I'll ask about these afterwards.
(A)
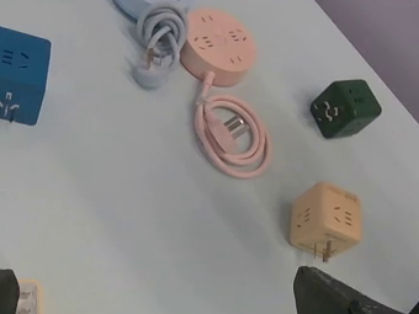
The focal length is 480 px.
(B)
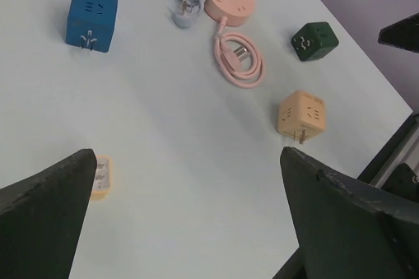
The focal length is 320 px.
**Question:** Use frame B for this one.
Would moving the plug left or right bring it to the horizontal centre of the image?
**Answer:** right

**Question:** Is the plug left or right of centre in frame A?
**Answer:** left

